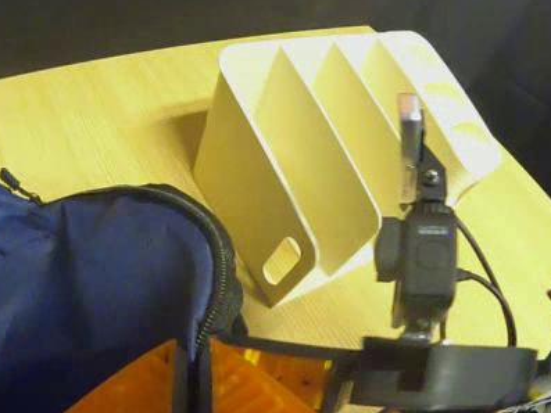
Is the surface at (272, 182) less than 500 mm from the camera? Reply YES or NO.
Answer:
YES.
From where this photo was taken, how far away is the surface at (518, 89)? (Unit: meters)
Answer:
Around 1.190 m.
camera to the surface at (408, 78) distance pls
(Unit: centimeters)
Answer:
Around 55.0 cm.
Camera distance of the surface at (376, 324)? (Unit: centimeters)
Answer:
Around 52.2 cm.
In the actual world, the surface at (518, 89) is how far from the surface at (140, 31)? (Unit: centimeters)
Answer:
Around 114.2 cm.
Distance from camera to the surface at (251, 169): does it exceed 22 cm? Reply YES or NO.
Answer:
YES.
